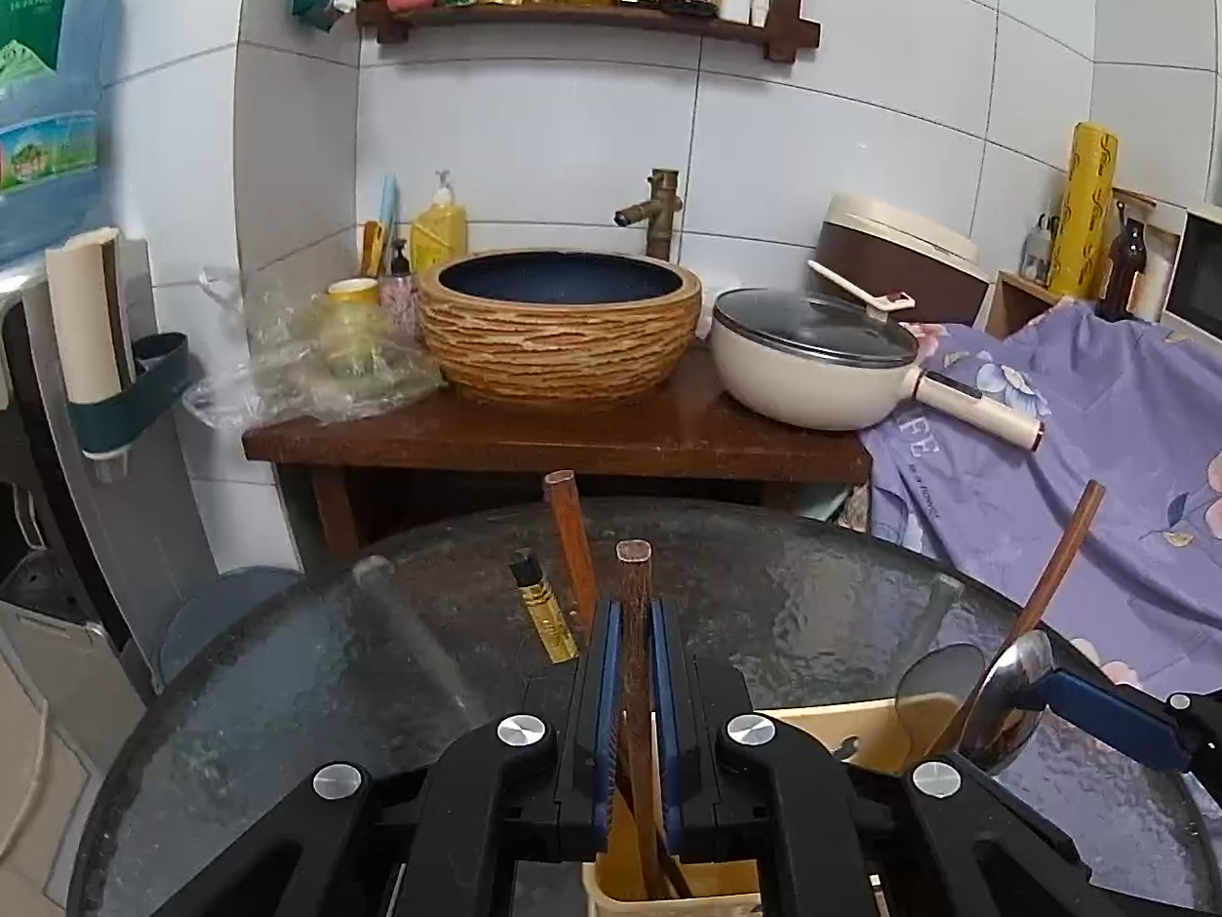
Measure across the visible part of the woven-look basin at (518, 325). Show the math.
Real size ≈ 34.0 cm
Edge pixels: (422, 328), (694, 328)
Apparent size = 694 - 422 = 272 px
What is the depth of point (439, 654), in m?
0.395
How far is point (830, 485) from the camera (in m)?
0.756
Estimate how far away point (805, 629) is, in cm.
44.7
